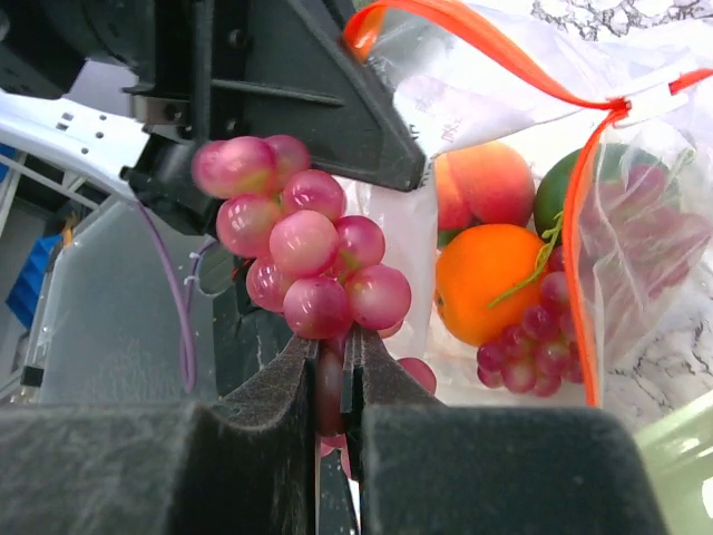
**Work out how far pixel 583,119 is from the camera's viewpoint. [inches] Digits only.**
12.8

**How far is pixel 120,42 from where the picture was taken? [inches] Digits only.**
7.3

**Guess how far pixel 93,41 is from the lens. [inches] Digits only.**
7.8

